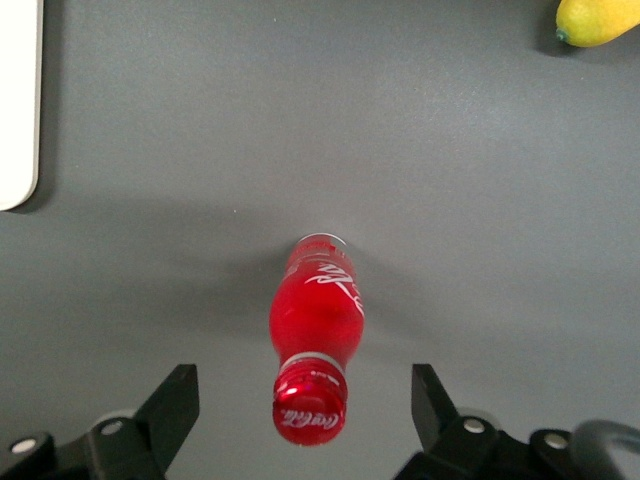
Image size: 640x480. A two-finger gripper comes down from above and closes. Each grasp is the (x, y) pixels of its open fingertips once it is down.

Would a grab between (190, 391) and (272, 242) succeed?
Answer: No

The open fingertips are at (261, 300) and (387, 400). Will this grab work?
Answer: Yes

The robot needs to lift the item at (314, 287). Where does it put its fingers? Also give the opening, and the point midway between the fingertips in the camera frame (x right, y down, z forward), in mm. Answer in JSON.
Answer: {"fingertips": [[251, 345], [366, 347]], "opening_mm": 47, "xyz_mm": [-6, 44, 158]}

